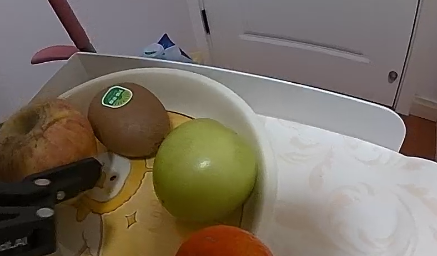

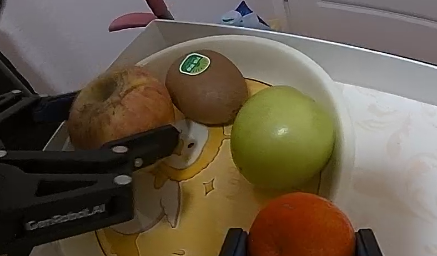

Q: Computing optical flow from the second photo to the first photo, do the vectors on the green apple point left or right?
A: left
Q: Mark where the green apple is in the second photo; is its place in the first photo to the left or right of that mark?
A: left
